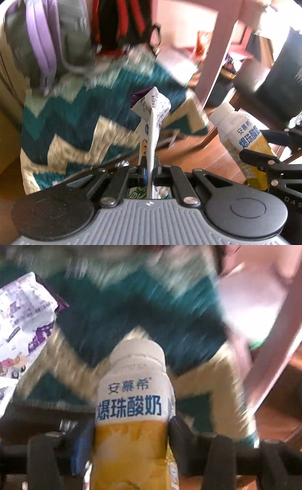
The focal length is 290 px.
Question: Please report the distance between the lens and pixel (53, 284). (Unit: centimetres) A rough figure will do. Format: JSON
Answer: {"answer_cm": 53}

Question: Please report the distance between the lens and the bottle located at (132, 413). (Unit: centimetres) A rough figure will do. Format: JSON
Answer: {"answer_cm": 12}

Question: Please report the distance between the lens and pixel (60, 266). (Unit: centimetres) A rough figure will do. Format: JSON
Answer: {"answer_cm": 58}

